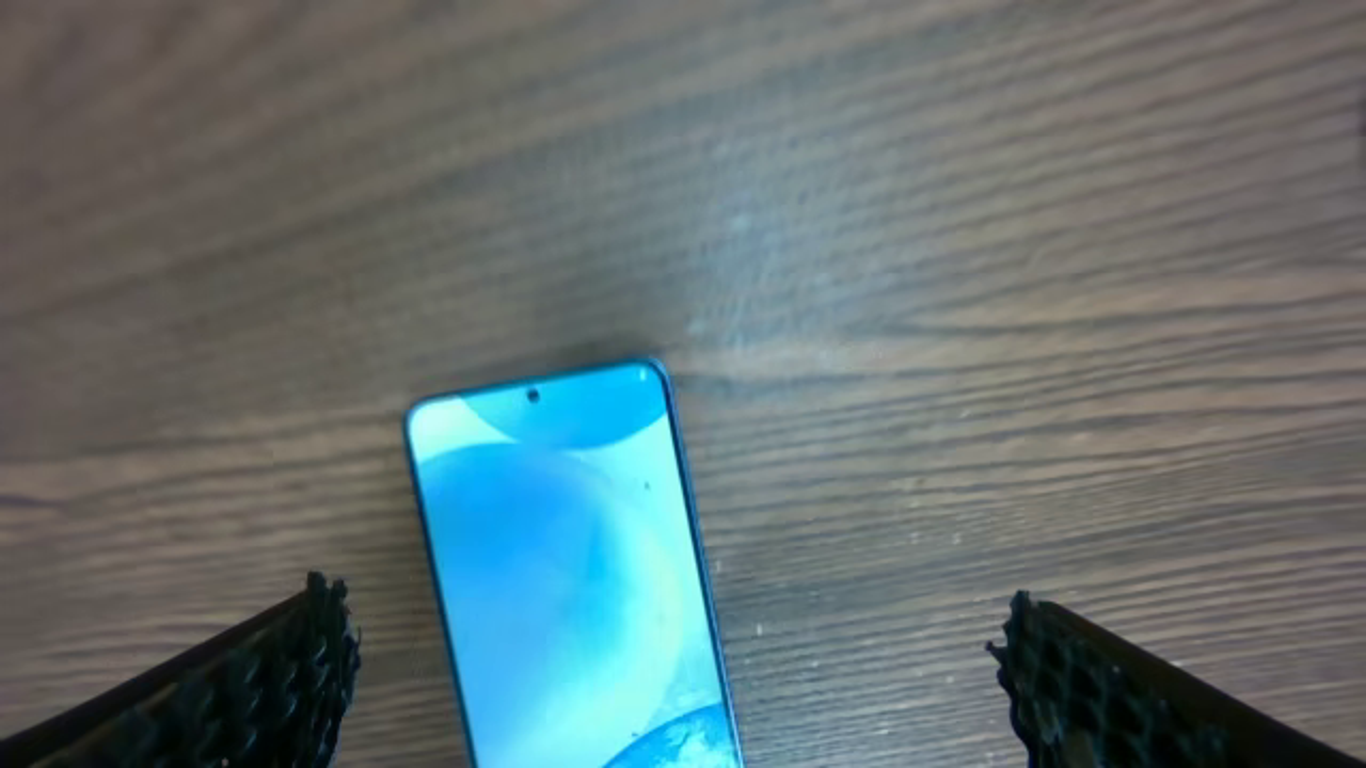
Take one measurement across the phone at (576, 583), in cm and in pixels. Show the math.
Actual size: about 7.3 cm
Edge pixels: (442, 608), (702, 560)
Apparent size = sqrt((702 - 442)^2 + (608 - 560)^2) = 264 px
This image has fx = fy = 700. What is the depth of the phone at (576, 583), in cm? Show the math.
Depth = focal length * actual size / apparent size = 700 * 7.3 / 264 = 19.4 cm
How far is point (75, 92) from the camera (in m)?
0.20
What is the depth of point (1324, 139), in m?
0.21
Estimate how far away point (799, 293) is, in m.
0.20
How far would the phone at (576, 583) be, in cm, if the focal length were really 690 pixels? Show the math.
Depth = focal length * actual size / apparent size = 690 * 7.3 / 264 = 19.1 cm
